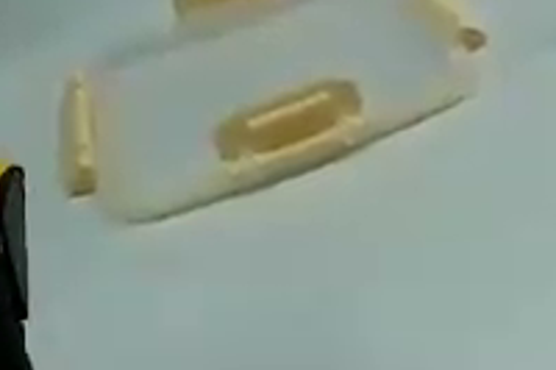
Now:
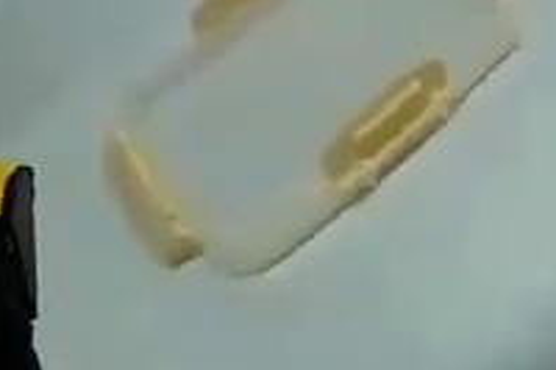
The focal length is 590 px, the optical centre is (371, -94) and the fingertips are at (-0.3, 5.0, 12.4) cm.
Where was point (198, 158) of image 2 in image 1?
[134, 116]
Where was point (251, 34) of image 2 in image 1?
[228, 35]
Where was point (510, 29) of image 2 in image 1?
[458, 85]
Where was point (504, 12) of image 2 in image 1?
[455, 68]
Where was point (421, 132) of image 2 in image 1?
[323, 147]
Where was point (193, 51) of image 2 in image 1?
[170, 33]
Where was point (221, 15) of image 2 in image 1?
[200, 5]
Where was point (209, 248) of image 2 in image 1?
[103, 187]
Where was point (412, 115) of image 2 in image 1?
[317, 126]
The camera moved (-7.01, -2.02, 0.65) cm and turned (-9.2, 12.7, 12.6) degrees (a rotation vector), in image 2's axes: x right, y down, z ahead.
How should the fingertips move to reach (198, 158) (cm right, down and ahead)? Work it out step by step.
Same point in image 1: (134, 116)
Lens distortion: significant, but it mostly cancels in the depth
Without the rotation = (134, 116) rotated by (9.2, -12.7, -12.6) degrees = (31, 95)
Shift in x = 31 - 198 = -167 px
Pixels from centre = 31 - 371 = -340 px
Depth = (focal length * move right - pixels from centre * move ahead) / shift = (590 * (-7.01) - (-340) * 0.65) / (-167) = (-4135.9 - (-221)) / (-167) = -3914.9 / (-167) = 23.4 cm
Right of the camera ~ -7.6 cm
Down from the camera ~ 11.1 cm
From the fingertips = (right, down, depth) - fingertips = (-7.6, 11.1, 23.4) - (-0.3, 5.0, 12.4) = (-7.3, 6.1, 11.0) cm
Between the fingers? no
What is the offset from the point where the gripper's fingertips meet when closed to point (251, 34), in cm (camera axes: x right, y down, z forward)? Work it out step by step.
Same point in image 1: (228, 35)
Lens distortion: small
Without the rotation = (228, 35) rotated by (9.2, -12.7, -12.6) degrees = (110, -11)
Shift in x = 110 - 251 = -141 px
Pixels from centre = 110 - 371 = -261 px
Depth = (focal length * move right - pixels from centre * move ahead) / shift = (590 * (-7.01) - (-261) * 0.65) / (-141) = (-4135.9 - (-169.65)) / (-141) = -3966.25 / (-141) = 28.1 cm
Right of the camera ~ -5.9 cm
Down from the camera ~ 6.3 cm
From the fingertips = (right, down, depth) - fingertips = (-5.9, 6.3, 28.1) - (-0.3, 5.0, 12.4) = (-5.6, 1.3, 15.7) cm
Between the fingers? no
